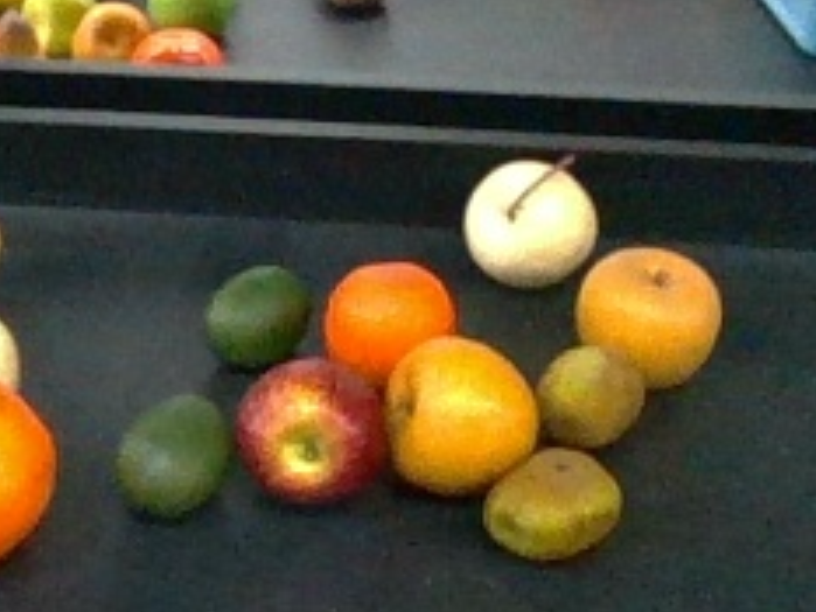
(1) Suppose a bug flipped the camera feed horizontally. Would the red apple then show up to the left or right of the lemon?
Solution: right
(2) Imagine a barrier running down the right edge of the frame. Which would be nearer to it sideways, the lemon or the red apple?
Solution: the lemon
